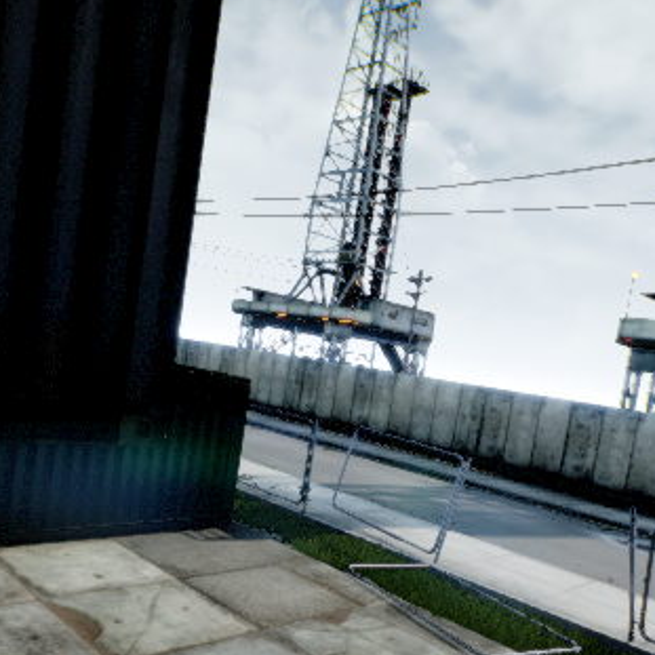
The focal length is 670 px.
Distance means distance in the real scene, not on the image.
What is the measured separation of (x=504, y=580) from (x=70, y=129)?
37.7 ft

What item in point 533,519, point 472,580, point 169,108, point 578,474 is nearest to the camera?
point 169,108

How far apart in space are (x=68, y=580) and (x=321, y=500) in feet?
28.2

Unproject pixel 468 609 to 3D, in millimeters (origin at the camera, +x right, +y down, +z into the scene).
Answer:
(2280, 4590, 10304)

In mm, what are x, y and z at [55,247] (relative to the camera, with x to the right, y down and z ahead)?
(-1311, -356, 3346)

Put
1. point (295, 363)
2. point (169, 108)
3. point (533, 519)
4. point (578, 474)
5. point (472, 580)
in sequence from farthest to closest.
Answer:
point (295, 363), point (578, 474), point (533, 519), point (472, 580), point (169, 108)

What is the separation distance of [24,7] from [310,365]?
105 feet

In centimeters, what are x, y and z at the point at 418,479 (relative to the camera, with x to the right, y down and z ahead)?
(330, 564, 2388)

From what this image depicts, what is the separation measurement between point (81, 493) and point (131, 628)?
11.9ft

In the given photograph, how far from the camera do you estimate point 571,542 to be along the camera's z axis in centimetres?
1722

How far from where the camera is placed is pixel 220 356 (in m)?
40.6

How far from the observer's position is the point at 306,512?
15271 millimetres

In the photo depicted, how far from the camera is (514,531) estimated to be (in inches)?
688

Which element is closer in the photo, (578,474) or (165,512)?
(165,512)

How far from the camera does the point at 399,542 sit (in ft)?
45.4

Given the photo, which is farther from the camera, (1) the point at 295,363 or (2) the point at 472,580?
(1) the point at 295,363

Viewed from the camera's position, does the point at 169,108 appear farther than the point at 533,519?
No

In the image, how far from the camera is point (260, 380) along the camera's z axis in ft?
124

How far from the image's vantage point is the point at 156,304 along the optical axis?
3682mm

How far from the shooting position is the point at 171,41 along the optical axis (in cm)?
367

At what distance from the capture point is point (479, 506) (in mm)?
20333

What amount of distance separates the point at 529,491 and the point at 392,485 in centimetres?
544

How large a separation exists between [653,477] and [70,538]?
19.5m
